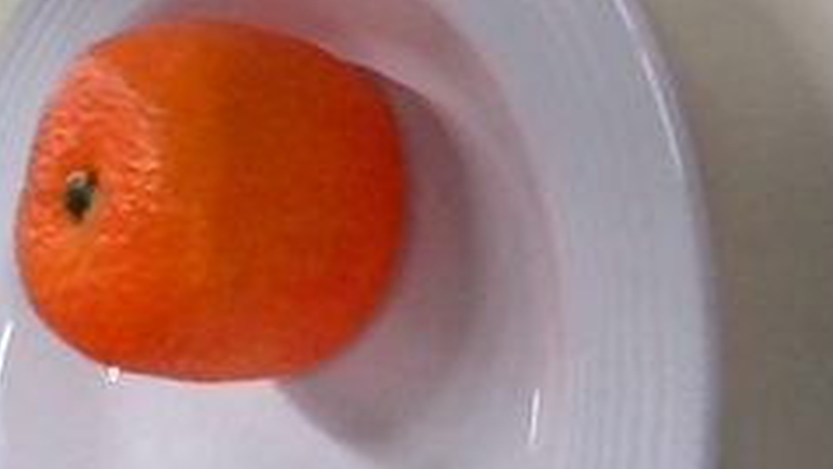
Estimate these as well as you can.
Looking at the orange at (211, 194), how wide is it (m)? 0.068 metres
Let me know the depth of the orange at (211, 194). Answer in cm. 22.9 centimetres
